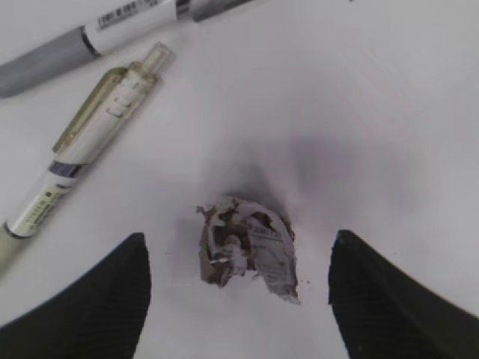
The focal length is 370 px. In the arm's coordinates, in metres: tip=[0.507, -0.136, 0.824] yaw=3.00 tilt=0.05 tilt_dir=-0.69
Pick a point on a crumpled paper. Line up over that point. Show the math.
Crumpled paper: at (247, 250)
Where the gripper would land: (238, 226)
Offset right in the image: about 0.004 m
Offset up in the image: about -0.013 m
Image right, in the arm's axes = (cos(yaw), sin(yaw)) = (cos(3.00), sin(3.00)) = (-0.990, 0.141)
Image up, in the arm's axes = (-sin(yaw), cos(yaw)) = (-0.141, -0.990)
Move = offset right * image right + offset up * image up = 0.004 * (-0.990, 0.141) + (-0.013) * (-0.141, -0.990) = (-0.002, 0.013) m
Target = tip + move = (0.507, -0.136) + (-0.002, 0.013) = (0.505, -0.123) m
Distance to move = sqrt((-0.002)^2 + 0.013^2) = 0.013 m
Lined up already (within 0.02 m)? 0.013 < 0.02, so yes
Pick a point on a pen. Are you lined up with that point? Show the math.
Pen: at (90, 134)
Where the gripper would land: (238, 226)
Offset right in the image: about -0.055 m
Offset up in the image: about 0.027 m
Image right, in the arm's axes = (cos(yaw), sin(yaw)) = (cos(3.00), sin(3.00)) = (-0.990, 0.141)
Image up, in the arm's axes = (-sin(yaw), cos(yaw)) = (-0.141, -0.990)
Move = offset right * image right + offset up * image up = -0.055 * (-0.990, 0.141) + 0.027 * (-0.141, -0.990) = (0.051, -0.034) m
Target = tip + move = (0.507, -0.136) + (0.051, -0.034) = (0.558, -0.170) m
Distance to move = sqrt(0.051^2 + (-0.034)^2) = 0.061 m
Lined up (within 0.02 m)? 0.061 >= 0.02, so no
